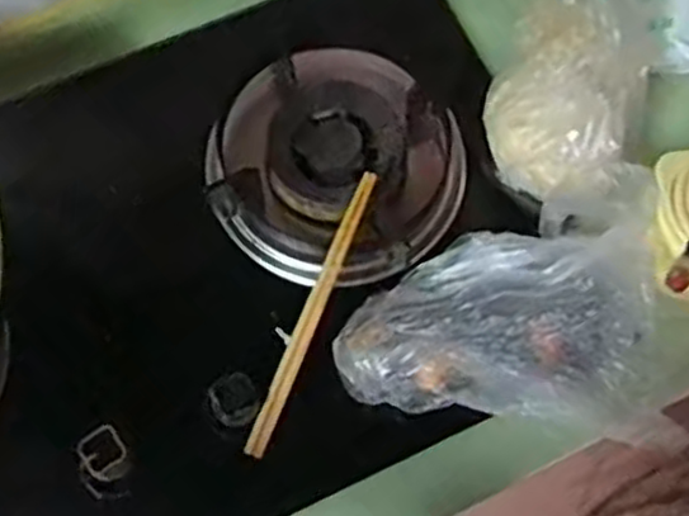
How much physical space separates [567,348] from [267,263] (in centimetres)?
26.5

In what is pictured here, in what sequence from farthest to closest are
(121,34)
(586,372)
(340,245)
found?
(121,34) → (340,245) → (586,372)

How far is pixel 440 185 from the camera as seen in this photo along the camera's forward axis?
2.558 feet

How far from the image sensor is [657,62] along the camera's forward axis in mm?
778

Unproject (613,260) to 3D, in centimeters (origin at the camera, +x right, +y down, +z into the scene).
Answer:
(20.3, 0.2, 65.0)

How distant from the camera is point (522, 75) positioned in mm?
760

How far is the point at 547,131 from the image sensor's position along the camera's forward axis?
0.739 metres

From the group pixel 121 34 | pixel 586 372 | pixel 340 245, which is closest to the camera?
pixel 586 372

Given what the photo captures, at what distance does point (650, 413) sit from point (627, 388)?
25 millimetres

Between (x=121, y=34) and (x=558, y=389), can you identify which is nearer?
(x=558, y=389)

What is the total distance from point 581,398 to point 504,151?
0.229m

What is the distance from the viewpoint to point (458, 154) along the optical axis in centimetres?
78.0

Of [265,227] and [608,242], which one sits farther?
[265,227]

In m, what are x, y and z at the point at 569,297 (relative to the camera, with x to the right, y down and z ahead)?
(0.168, 0.029, 0.647)

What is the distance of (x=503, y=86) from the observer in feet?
2.506

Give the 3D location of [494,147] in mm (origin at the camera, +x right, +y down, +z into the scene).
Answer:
(132, -97, 762)

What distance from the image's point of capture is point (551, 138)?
73.6 centimetres

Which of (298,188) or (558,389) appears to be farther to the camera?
(298,188)

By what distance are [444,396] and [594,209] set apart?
0.198 meters

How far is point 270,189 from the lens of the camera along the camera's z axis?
74.3cm

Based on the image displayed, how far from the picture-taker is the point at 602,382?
63.9 centimetres

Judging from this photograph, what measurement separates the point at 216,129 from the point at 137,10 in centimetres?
15.9

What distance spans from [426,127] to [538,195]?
0.381ft
